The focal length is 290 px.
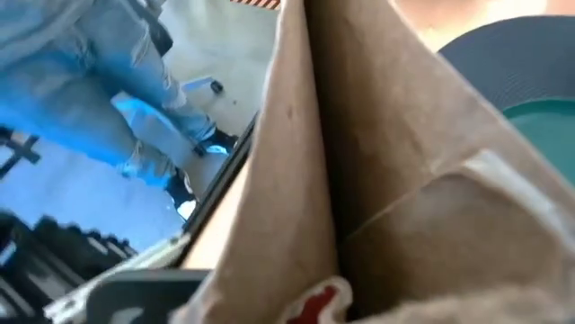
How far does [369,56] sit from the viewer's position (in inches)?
2.88

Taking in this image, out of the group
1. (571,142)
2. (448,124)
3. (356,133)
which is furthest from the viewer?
(571,142)

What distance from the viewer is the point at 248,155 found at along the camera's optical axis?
40.7cm

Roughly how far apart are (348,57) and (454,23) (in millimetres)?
477

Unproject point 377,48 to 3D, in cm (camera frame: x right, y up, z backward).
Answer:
(2.2, 2.8, -7.1)

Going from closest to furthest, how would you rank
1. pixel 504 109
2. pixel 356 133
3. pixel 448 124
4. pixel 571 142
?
pixel 448 124, pixel 356 133, pixel 571 142, pixel 504 109

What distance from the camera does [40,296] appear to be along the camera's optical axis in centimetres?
34.3

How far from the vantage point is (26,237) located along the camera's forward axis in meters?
0.386

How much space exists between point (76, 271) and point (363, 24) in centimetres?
43.4

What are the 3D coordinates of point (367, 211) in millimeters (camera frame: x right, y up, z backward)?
(23, -14, -82)

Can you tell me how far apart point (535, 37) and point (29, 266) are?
2.434ft

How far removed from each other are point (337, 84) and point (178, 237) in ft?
1.109

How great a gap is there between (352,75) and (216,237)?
0.325 metres

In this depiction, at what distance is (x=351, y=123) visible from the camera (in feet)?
0.272

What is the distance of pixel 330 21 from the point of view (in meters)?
0.082

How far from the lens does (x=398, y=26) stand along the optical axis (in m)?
0.066

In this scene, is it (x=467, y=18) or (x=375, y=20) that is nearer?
(x=375, y=20)

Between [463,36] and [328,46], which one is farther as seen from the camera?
[463,36]

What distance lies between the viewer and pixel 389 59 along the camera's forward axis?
0.226 ft

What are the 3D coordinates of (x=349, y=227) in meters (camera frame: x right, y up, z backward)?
(0.016, -0.017, -0.076)

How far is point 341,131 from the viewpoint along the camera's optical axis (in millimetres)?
87

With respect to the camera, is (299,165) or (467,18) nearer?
(299,165)

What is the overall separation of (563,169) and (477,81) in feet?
0.484
